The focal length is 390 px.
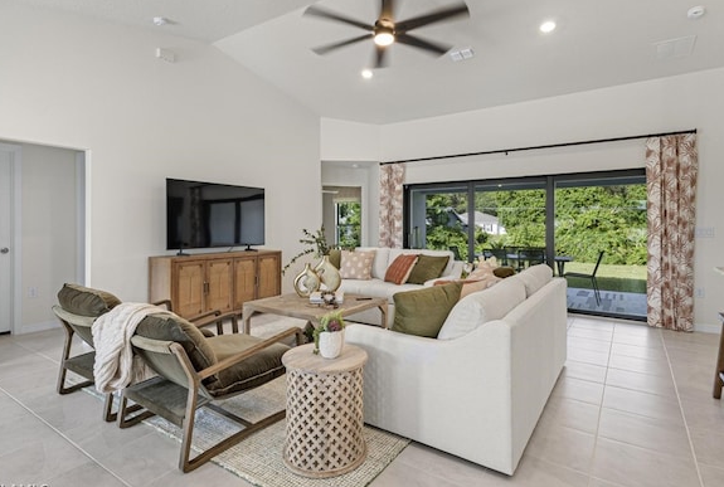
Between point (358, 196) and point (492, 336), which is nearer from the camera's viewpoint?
point (492, 336)

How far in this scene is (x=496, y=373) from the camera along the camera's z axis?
191 cm

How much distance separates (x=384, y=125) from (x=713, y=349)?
5.46 m

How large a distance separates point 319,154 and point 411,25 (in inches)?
152

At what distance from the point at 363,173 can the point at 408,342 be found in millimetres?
5814

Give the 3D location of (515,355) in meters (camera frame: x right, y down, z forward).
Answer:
(0.76, 0.55, 1.94)

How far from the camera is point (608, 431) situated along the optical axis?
7.92 ft

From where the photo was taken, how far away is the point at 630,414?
8.62 feet

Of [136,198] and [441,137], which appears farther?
[441,137]

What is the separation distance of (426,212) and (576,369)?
395 centimetres

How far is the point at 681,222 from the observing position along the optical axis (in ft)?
15.3

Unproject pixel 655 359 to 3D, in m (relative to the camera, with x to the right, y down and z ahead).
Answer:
(2.76, 1.09, 3.70)

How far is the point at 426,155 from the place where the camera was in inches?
262

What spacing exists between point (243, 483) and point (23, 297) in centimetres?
423

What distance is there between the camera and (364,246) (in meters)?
7.55

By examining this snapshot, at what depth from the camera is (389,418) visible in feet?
7.57

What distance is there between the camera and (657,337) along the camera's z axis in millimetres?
4415

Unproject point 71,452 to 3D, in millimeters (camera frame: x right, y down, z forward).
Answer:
(-1592, 1142, 2191)

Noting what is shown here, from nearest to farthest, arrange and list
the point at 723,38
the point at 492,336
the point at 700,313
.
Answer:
the point at 492,336, the point at 723,38, the point at 700,313

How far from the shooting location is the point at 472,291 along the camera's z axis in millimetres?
2580

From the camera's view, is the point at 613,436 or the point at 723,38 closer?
the point at 613,436

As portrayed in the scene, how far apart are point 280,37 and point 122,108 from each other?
77.4 inches

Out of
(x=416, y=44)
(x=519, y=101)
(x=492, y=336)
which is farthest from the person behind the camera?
(x=519, y=101)
